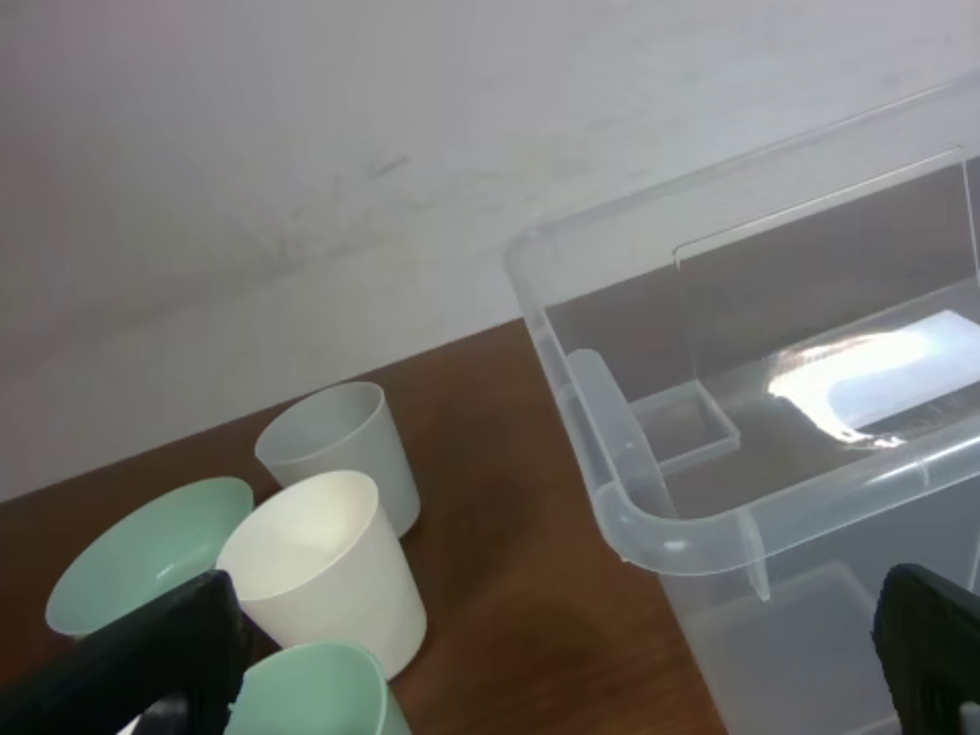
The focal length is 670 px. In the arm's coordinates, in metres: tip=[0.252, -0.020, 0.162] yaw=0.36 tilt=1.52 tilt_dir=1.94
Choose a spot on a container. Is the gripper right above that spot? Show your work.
Container: pixel (876, 335)
Going straight down, the gripper lands: below the image
Error right in the image ≈ 0.160 m
Error up in the image ≈ 0.320 m
Image right, in the arm's axes = (cos(yaw), sin(yaw)) = (cos(0.36), sin(0.36)) = (0.936, 0.352)
Image up, in the arm's axes = (-sin(yaw), cos(yaw)) = (-0.352, 0.936)
Move = error right × image right + error up × image up = 0.160 × (0.936, 0.352) + 0.320 × (-0.352, 0.936) = (0.037, 0.356) m
New position = tip + move = (0.252, -0.020) + (0.037, 0.356) = (0.289, 0.336) m
Distance to move = √(0.037² + 0.356²) = 0.358 m
Lined up (within 0.02 m)? 0.358 ≥ 0.02, so no
